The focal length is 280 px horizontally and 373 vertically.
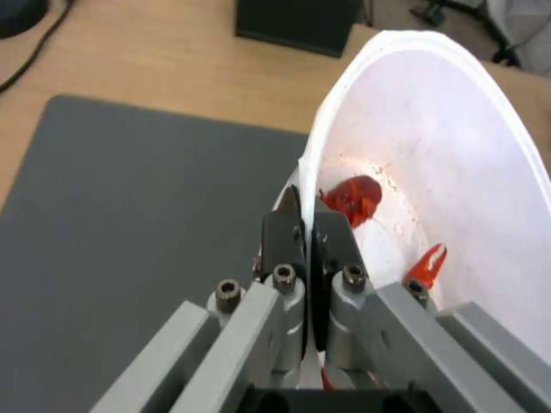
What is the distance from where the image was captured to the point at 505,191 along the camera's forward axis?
206mm

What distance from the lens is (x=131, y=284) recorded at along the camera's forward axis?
0.281m

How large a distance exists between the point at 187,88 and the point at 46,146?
0.626ft

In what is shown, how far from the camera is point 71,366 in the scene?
0.242 metres

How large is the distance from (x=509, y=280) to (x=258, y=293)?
214 mm

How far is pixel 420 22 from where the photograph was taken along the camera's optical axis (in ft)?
8.390

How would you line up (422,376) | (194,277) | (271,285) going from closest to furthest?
(422,376) → (271,285) → (194,277)

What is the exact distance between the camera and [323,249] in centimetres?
11.0

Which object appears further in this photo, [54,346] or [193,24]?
[193,24]

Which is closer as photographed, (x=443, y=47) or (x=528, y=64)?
(x=443, y=47)

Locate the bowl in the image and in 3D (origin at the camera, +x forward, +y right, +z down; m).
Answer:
(437, 131), at (0.217, 0.125, -0.044)

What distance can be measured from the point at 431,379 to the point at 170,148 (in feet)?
1.172

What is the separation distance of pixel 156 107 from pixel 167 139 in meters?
0.058

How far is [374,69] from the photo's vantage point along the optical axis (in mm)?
177

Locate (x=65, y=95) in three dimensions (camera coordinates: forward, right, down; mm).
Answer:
(360, -271, -109)

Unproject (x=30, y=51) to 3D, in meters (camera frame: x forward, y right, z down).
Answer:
(0.387, -0.340, -0.163)

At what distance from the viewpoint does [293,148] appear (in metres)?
0.421

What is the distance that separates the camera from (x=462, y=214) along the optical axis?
226mm
